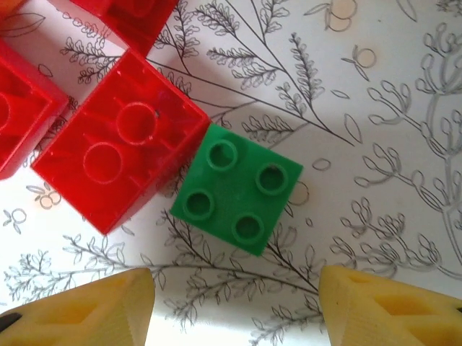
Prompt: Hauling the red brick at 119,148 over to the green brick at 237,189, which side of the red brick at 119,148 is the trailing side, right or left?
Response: Left

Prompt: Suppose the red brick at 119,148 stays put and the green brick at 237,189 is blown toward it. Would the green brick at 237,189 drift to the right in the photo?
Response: No

